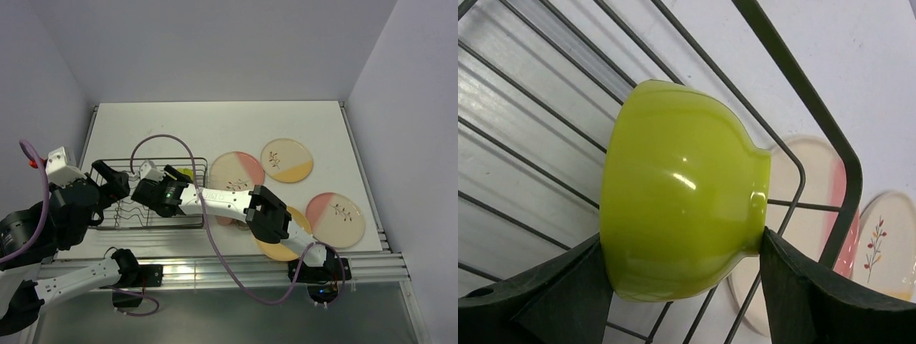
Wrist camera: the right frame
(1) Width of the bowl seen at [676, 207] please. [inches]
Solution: 2.7
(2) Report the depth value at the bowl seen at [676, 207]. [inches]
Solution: 4.5
